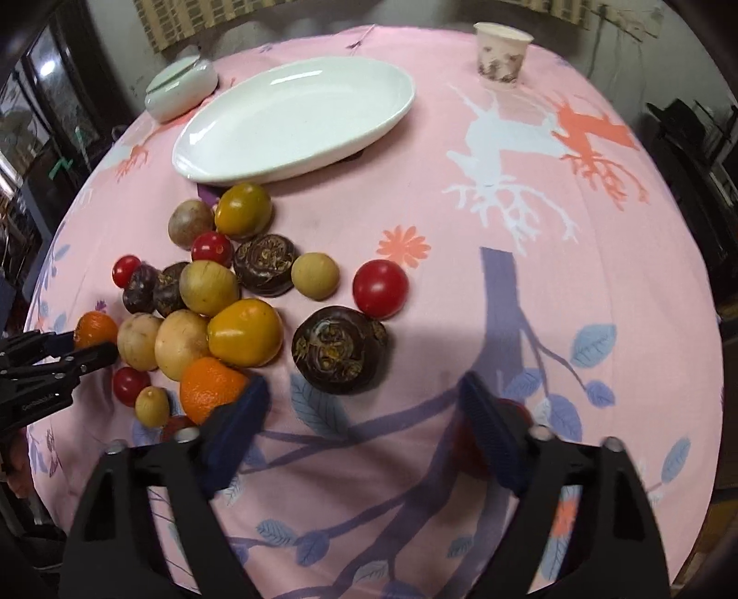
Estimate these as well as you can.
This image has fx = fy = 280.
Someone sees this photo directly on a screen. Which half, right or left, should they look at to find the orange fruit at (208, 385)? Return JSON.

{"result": "left"}

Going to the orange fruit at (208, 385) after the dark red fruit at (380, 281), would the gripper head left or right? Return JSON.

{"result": "left"}

